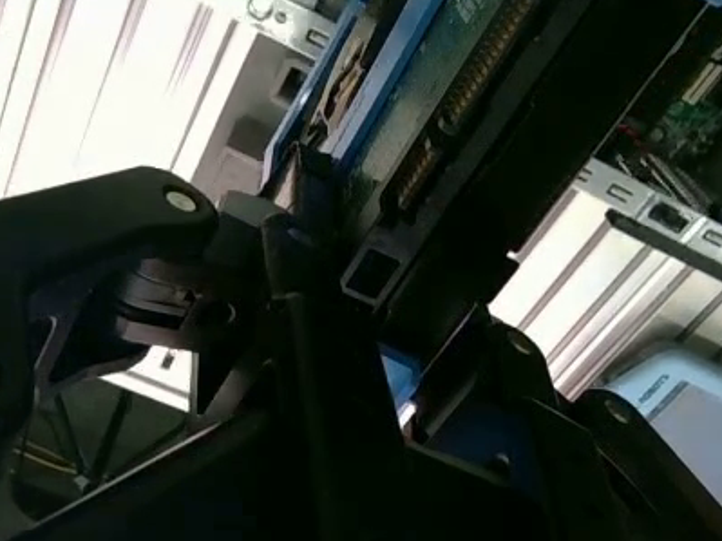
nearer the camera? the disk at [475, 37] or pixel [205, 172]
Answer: The disk at [475, 37]
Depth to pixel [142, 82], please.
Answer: About 47 cm
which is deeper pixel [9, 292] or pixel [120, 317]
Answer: Pixel [120, 317]
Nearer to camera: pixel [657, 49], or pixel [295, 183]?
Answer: Pixel [657, 49]
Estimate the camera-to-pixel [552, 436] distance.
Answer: About 10 cm
